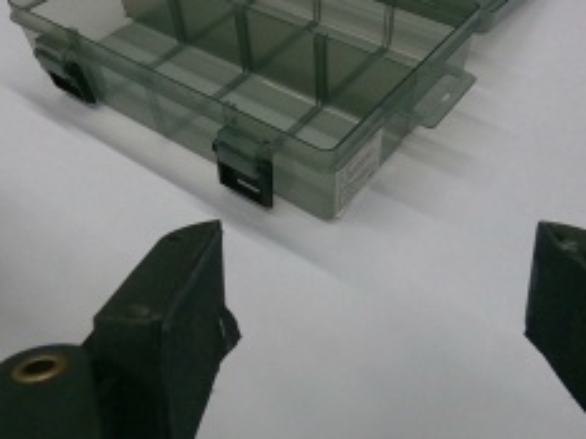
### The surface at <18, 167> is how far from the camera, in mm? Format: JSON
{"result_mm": 262}

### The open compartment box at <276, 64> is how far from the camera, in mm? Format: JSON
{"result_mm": 280}

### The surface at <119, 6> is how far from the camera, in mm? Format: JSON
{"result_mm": 328}

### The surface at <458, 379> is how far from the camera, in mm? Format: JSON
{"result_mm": 183}

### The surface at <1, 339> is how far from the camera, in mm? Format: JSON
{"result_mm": 204}

